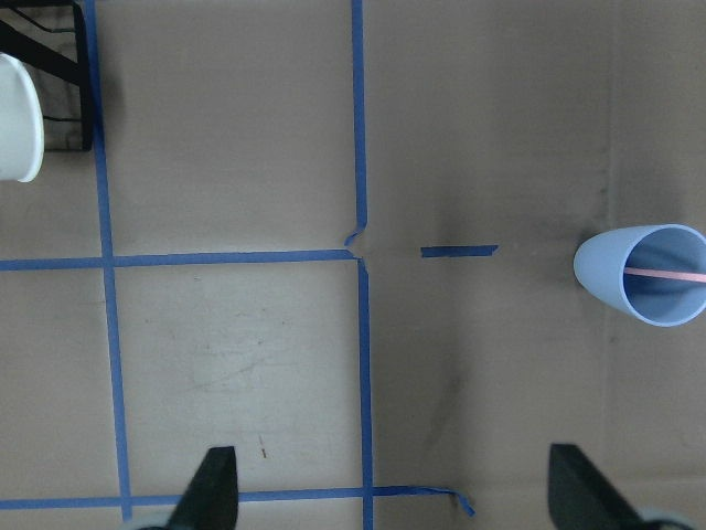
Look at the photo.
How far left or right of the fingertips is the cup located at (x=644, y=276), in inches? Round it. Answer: 10 inches right, more or less.
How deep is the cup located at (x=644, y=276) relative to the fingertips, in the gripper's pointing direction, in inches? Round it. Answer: Something like 12 inches.
